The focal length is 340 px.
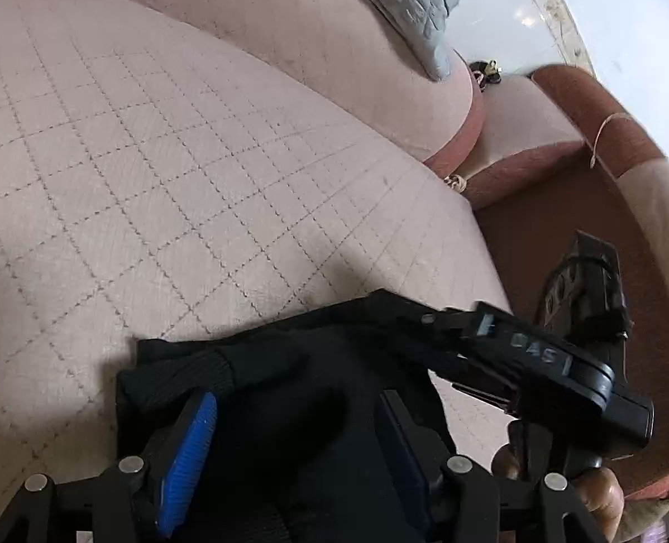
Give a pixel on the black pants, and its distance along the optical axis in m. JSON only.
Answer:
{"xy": [292, 467], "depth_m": 0.124}

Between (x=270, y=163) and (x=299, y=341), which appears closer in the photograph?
(x=299, y=341)

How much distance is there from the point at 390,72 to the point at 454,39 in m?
0.41

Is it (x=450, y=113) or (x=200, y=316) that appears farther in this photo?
(x=450, y=113)

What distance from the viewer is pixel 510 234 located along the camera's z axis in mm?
713

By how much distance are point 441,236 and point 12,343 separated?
1.523 feet

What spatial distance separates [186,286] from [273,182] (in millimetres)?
118

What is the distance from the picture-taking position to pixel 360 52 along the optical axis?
0.43 metres

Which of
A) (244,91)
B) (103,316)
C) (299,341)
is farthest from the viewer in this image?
(244,91)

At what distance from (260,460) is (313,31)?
1.624ft

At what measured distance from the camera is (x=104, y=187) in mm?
140

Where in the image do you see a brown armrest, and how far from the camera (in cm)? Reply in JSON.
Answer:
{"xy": [577, 222], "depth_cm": 61.0}

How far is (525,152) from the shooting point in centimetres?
64.4

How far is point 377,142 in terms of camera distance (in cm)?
47.4

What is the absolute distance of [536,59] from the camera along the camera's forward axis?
0.71m

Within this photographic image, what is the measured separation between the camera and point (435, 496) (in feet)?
0.22

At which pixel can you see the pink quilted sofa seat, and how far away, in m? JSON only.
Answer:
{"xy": [86, 167], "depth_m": 0.136}

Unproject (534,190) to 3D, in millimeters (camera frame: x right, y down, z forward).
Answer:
(482, -203, 710)

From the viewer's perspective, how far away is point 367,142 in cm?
44.2

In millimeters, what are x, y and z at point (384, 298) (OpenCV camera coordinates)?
(27, 14, 184)
